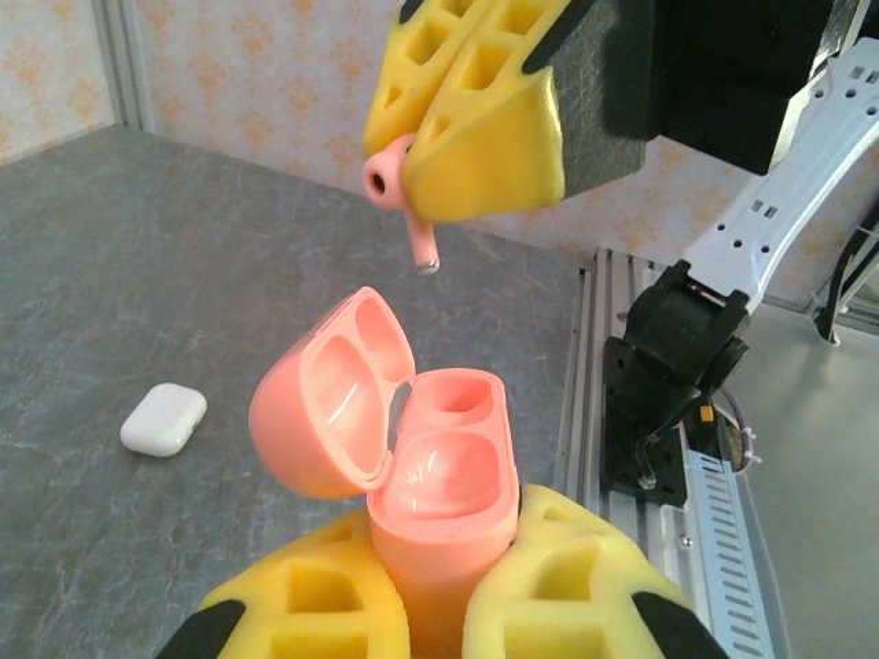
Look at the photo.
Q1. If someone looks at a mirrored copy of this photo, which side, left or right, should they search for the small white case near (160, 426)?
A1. right

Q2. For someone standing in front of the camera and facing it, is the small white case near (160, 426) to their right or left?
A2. right

